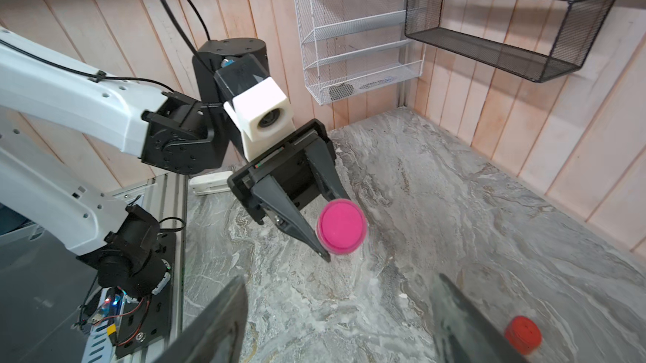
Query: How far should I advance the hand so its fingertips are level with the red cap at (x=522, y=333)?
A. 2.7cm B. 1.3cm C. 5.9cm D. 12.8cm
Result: D
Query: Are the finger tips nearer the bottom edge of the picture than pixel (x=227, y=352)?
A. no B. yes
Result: A
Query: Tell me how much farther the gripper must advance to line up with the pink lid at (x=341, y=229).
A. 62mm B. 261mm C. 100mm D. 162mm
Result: A
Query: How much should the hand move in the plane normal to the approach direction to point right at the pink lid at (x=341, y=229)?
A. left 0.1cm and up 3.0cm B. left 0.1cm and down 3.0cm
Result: B
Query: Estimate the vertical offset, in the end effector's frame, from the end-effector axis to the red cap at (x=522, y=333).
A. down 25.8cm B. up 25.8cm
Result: A
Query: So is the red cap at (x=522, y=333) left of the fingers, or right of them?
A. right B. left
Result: A
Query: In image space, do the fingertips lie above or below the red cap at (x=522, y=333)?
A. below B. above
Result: B
